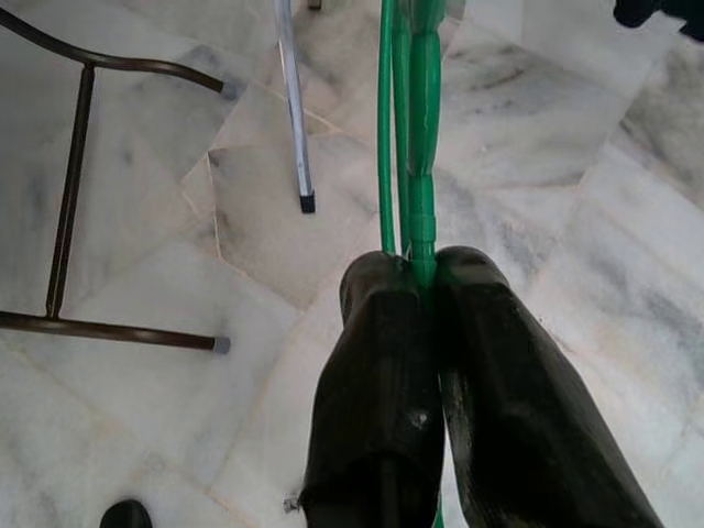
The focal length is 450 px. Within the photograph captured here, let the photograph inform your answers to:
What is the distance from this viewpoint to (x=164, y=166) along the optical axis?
0.780 m

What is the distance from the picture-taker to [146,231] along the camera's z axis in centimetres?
74.3

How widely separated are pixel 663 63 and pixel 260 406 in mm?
956

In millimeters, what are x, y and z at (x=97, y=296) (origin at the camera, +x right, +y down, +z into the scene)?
(-406, 59, 708)

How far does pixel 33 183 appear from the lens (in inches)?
30.74

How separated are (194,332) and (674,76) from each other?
97.7cm

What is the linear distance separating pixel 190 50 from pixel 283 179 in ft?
1.099

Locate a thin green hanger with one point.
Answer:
(414, 132)

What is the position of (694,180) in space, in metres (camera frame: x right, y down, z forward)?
(0.593, -0.136, 0.768)

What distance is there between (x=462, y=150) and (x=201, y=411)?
0.605 meters

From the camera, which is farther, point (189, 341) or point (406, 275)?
point (189, 341)

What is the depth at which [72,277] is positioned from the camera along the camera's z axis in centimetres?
71.8

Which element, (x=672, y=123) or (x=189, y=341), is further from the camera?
(x=672, y=123)

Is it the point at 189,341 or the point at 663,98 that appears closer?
the point at 189,341

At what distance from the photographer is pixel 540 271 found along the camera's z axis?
71.9 cm

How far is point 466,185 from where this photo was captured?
2.506 ft

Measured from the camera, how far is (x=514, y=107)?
81.6cm

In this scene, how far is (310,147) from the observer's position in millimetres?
785
